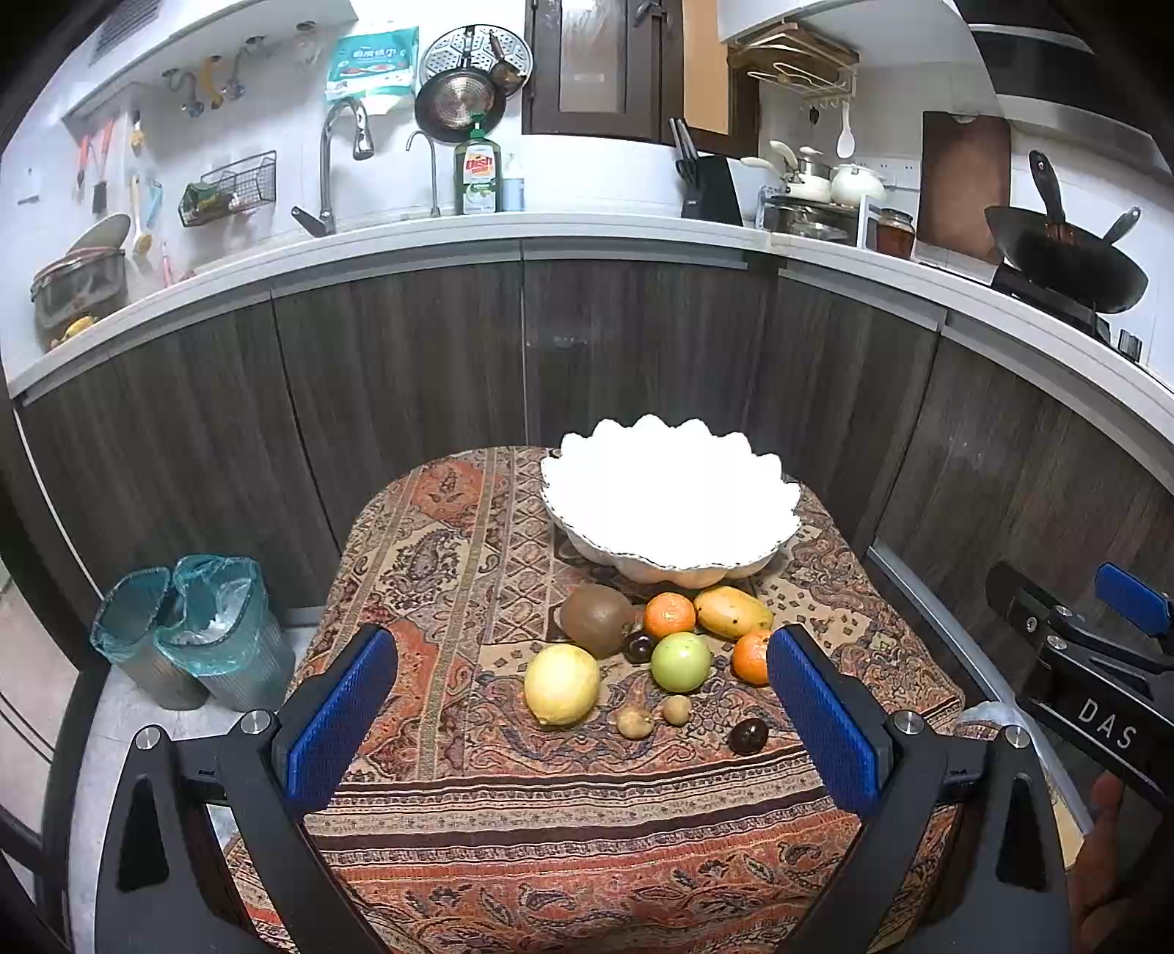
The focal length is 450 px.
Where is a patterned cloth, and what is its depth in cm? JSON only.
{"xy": [456, 558], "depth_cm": 45.9}
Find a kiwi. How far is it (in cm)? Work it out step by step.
Position in the image: (596, 621)
Edge pixels: (566, 597), (627, 638)
Apparent size = √((627 - 566)² + (638 - 597)²) = 73 px
True size ≈ 6.0 cm
Depth = focal length · true size / apparent size = 450 · 6.0 / 73 = 37.0 cm
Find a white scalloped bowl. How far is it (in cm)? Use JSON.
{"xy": [778, 540], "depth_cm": 40.8}
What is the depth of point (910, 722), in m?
0.061
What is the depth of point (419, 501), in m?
0.537
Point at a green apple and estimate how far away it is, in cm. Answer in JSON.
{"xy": [681, 663], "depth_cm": 32.1}
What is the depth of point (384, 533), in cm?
48.3
